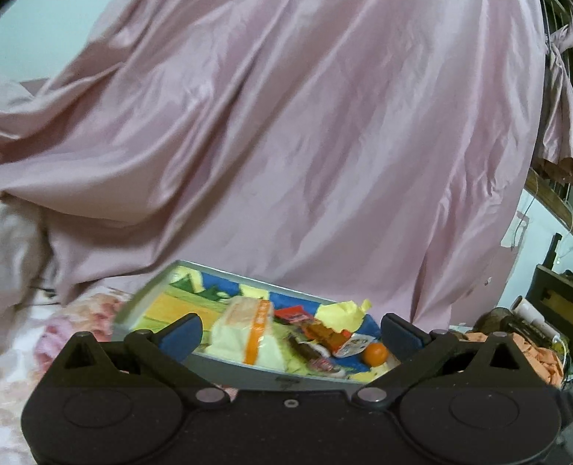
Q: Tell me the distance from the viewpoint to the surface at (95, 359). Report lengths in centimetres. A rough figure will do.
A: 6 centimetres
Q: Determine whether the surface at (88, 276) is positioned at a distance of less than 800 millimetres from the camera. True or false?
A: true
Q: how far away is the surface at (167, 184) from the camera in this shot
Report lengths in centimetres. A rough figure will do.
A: 37 centimetres
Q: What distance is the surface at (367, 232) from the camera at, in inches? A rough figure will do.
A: 21 inches
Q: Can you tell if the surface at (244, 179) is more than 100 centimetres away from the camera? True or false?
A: false
